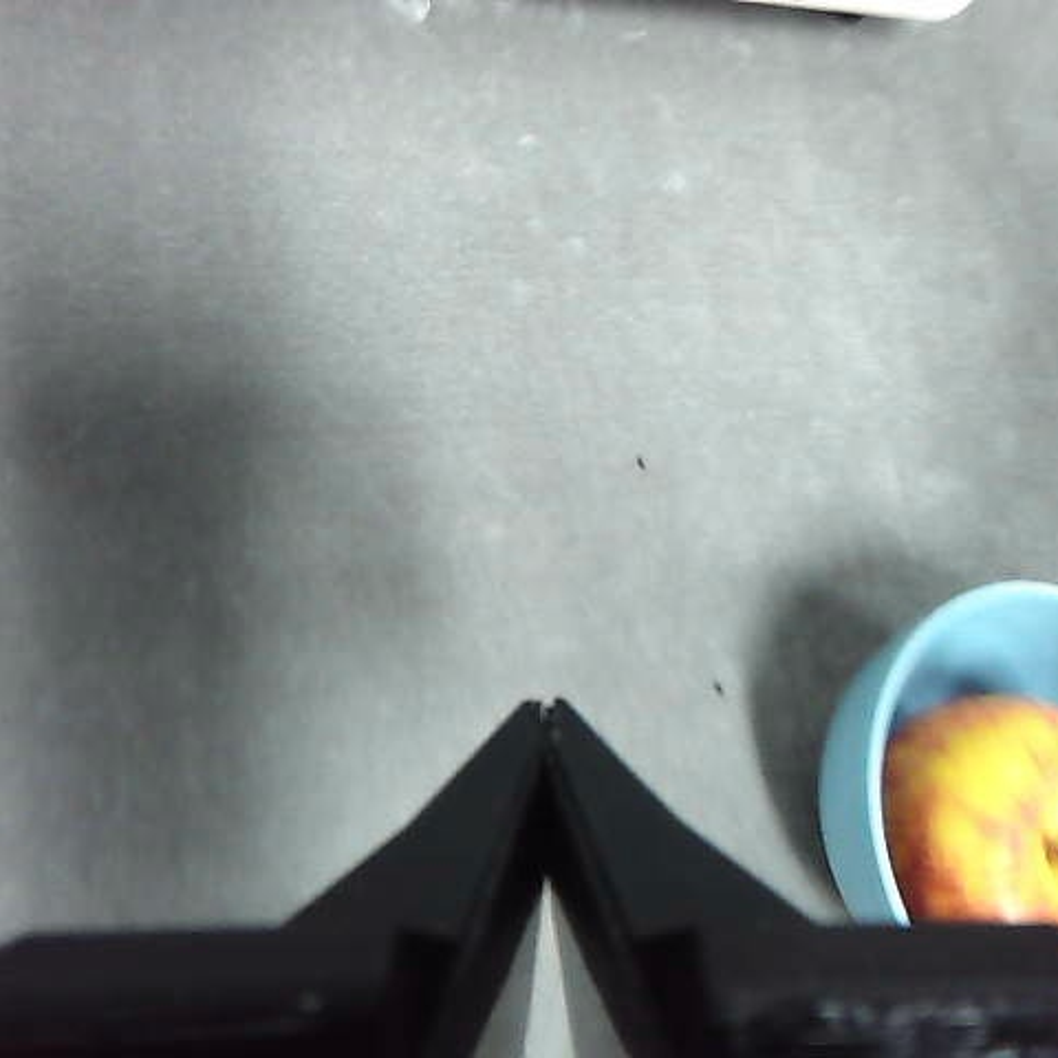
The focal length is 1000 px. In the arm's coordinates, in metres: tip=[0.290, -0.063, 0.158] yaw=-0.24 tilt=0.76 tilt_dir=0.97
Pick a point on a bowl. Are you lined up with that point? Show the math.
Bowl: at (1012, 662)
Going straight down, the gripper lands at: (370, 832)
Gap right in the picture ≈ 0.184 m
Gap up in the picture ≈ 0.048 m
Picture right, in the arm's axes = (cos(yaw), sin(yaw)) = (cos(-0.24), sin(-0.24)) = (0.971, -0.238)
Picture up, in the arm's axes = (-sin(yaw), cos(yaw)) = (0.238, 0.971)
Move = gap right * picture right + gap up * picture up = 0.184 * (0.971, -0.238) + 0.048 * (0.238, 0.971) = (0.190, 0.003) m
New position = tip + move = (0.290, -0.063) + (0.190, 0.003) = (0.480, -0.060) m
Distance to move = sqrt(0.190^2 + 0.003^2) = 0.190 m
Lined up (within 0.02 m)? 0.190 >= 0.02, so no
